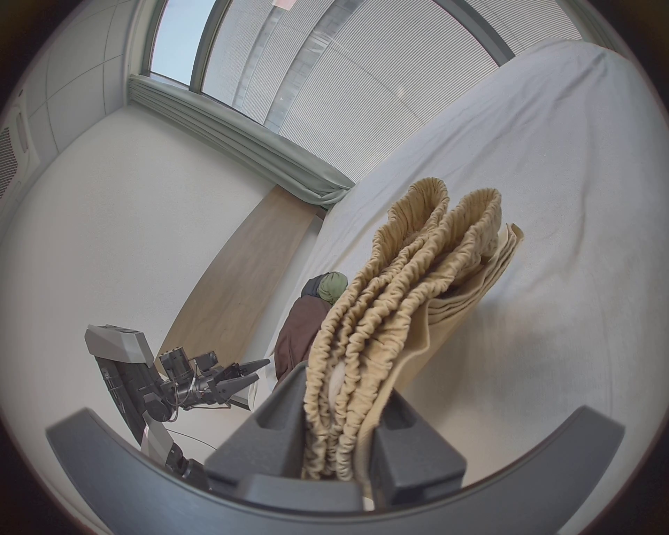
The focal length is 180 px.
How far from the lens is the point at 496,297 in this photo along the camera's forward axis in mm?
183

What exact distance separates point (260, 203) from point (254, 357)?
99.4cm

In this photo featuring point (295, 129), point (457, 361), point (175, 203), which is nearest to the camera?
point (457, 361)

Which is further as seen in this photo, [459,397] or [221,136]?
[221,136]

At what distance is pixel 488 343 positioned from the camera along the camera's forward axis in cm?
16.5

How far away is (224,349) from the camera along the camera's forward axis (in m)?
0.766

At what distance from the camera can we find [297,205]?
133.3 centimetres

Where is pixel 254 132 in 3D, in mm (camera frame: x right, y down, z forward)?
(-552, -934, 1002)

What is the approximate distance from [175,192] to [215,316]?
0.882 m

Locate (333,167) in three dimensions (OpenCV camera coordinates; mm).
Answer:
(-2, -734, 1216)

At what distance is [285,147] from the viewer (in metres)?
1.083

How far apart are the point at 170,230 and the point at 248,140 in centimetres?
80.9

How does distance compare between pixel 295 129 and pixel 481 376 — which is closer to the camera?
pixel 481 376

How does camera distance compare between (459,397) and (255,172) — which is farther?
(255,172)

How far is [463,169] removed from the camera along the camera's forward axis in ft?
1.123

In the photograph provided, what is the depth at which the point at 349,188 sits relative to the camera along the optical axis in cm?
129.4

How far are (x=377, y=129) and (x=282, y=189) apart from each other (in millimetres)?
813

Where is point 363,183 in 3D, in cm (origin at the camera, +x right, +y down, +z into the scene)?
(18.2, -51.4, 104.0)

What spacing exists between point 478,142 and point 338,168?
1.064 meters

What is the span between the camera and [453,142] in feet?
1.408

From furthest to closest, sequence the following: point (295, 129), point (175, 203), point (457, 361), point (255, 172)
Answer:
point (255, 172)
point (295, 129)
point (175, 203)
point (457, 361)

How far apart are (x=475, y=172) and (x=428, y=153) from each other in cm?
31.2

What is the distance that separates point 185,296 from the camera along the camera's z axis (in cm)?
77.1
